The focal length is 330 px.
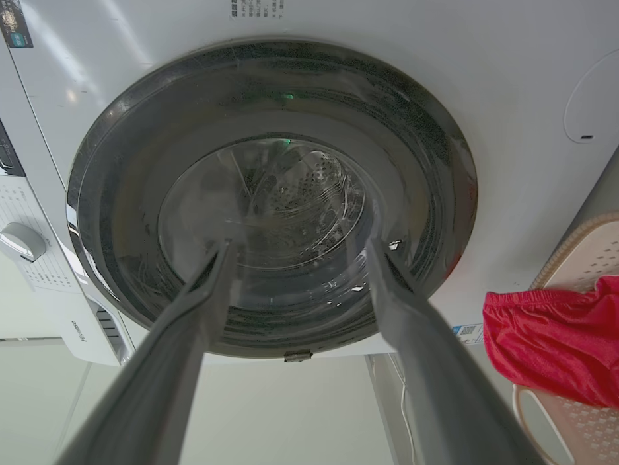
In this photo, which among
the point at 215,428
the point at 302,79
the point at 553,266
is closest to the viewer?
the point at 302,79

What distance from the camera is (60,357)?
1.366m

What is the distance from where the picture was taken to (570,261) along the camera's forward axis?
40.5cm

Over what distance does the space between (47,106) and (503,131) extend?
52.4 cm

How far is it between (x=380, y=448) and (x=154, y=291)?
1329 mm

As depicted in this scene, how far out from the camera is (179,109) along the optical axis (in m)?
0.292

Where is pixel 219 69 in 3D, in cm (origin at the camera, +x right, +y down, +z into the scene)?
(-7.7, -13.9, 27.4)

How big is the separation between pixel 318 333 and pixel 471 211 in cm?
30.3

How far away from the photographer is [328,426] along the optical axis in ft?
4.568

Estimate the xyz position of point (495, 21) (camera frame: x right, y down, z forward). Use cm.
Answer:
(19.3, -21.9, 33.8)

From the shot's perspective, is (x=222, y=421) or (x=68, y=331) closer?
(x=68, y=331)

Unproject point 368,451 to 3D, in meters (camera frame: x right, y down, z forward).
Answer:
(0.243, 0.909, 1.351)

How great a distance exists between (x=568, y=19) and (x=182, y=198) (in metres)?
0.482

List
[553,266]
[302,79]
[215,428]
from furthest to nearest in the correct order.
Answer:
[215,428] → [553,266] → [302,79]

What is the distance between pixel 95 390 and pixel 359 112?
1525 millimetres

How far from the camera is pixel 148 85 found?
0.921 ft

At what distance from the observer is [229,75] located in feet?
0.914

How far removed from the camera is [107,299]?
0.433m

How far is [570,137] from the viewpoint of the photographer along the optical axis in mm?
437

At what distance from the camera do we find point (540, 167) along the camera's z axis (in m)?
0.457

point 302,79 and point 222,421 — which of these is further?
point 222,421

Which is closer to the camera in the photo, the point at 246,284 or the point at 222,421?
the point at 246,284

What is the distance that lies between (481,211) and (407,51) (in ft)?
0.858
